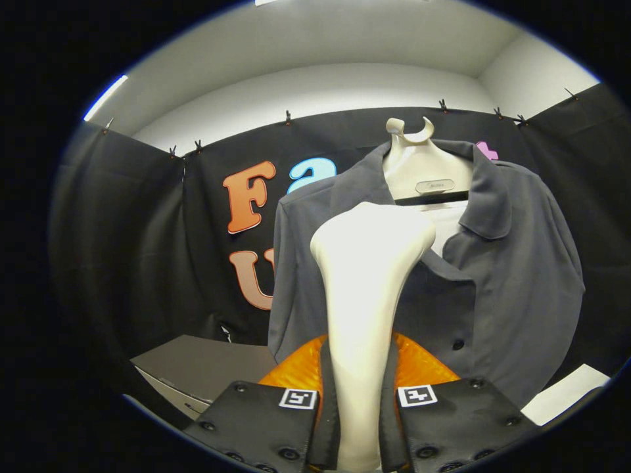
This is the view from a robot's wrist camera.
(1) Tell me how far into the scene the grey collared shirt at <509, 276> sits, measured from the camera. [centimetres] Round it.
Solution: about 17 cm
(2) Which is more close to camera, the cream garment steamer at <364, 276> or the point at <530, 238>?
Solution: the cream garment steamer at <364, 276>
(3) Tell me the distance from the viewpoint to the point at <238, 198>. [centimetres] Round it.
Solution: about 103 cm
(4) Find the distance between the point at <245, 211> and the camera. [centimetres] Round it.
Solution: about 102 cm
(5) Could you estimate how far the point at <195, 335> is from the camera in centimetres? Round it.
Solution: about 93 cm
(6) Of the point at <438, 290> and the point at <271, 167>, which has the smaller depth?
Solution: the point at <438, 290>
(7) I'd like the distance from the camera to the point at <267, 310>. [centimetres] Round it.
Solution: about 101 cm
